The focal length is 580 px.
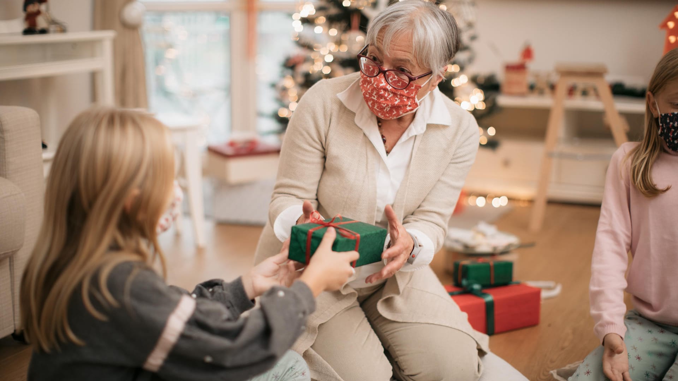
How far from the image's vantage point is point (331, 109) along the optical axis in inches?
58.6

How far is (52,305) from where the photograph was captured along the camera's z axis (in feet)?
2.82

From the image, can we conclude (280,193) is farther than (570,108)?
No

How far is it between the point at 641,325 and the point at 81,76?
315 cm

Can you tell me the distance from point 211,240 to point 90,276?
73.9 inches

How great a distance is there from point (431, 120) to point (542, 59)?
8.58ft

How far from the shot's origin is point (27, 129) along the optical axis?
5.32 ft

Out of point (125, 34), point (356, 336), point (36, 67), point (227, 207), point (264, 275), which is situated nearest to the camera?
point (264, 275)

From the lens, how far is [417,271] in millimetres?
1564

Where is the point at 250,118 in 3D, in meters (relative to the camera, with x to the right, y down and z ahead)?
(-0.69, -0.56, 4.52)

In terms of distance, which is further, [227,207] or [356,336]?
[227,207]

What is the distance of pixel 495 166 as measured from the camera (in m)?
3.58

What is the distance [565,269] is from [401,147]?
133cm

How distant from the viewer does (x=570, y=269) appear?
2.47 meters

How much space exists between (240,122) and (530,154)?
220 cm

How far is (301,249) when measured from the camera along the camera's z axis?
3.86 feet

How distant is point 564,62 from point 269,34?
2108 millimetres

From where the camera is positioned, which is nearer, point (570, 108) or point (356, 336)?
point (356, 336)

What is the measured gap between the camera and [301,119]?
1480mm

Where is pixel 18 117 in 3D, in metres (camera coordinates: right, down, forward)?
(-0.88, -0.20, 1.60)

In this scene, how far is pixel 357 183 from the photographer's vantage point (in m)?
1.45

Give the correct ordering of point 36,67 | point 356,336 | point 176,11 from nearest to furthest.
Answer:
point 356,336 < point 36,67 < point 176,11

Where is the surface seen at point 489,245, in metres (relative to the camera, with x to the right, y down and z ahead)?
(0.58, 0.21, 2.26)
